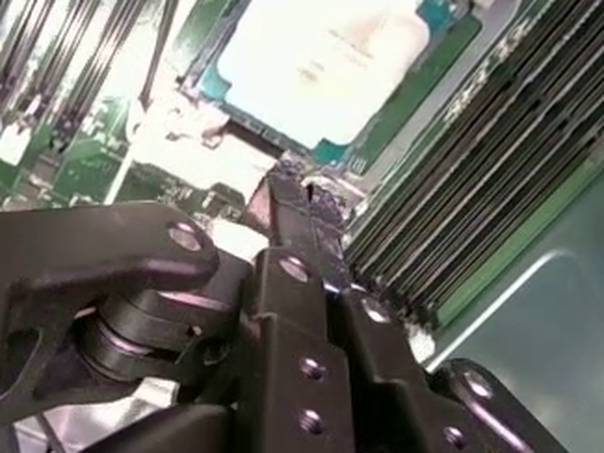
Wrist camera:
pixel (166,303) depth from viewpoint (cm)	10.6
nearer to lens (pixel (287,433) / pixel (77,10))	pixel (287,433)
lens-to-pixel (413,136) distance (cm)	21.2
